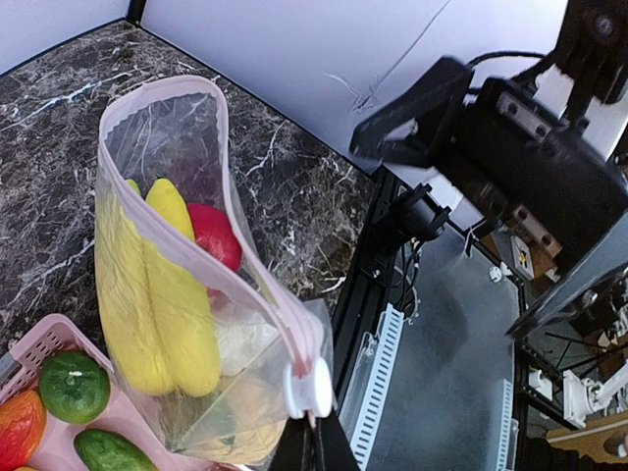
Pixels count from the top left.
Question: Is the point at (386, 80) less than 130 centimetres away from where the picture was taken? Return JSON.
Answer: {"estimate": true}

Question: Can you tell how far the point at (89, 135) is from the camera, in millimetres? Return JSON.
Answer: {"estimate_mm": 424}

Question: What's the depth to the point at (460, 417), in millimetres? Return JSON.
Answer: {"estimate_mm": 504}

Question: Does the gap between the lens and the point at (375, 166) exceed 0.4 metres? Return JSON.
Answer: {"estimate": true}

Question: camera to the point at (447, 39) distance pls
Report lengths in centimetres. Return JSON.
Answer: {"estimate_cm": 51.6}

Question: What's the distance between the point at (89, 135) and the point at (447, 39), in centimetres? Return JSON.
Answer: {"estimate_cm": 63.7}

